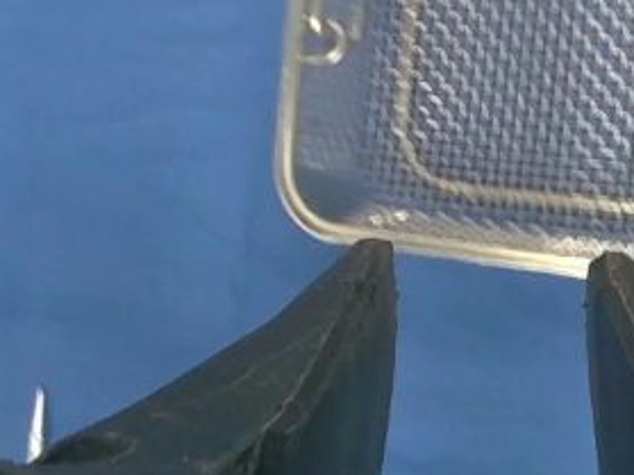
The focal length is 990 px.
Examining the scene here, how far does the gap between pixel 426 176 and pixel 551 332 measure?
0.08m

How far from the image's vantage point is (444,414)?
421 millimetres

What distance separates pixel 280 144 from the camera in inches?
14.53

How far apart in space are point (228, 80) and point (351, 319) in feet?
1.17

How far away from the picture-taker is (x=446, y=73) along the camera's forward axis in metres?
0.41

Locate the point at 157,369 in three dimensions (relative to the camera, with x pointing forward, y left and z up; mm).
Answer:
(480, 70, -59)

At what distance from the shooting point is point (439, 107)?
1.349ft

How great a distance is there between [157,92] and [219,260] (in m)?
0.08

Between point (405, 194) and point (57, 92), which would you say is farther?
point (57, 92)

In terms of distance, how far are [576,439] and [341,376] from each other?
12.67 inches

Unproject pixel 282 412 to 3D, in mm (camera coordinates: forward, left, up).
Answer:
(88, 2, -15)

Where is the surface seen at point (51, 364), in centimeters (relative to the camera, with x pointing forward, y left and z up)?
(50.4, 12.2, -5.9)

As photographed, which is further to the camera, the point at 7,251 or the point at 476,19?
the point at 7,251

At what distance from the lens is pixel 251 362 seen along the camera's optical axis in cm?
10.2

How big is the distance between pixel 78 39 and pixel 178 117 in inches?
2.59

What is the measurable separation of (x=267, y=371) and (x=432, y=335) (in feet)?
1.08

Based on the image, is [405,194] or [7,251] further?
[7,251]

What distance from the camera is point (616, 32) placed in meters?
0.38

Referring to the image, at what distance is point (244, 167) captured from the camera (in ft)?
1.49

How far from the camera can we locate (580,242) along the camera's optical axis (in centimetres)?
37.5

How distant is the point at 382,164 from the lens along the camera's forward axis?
423 mm
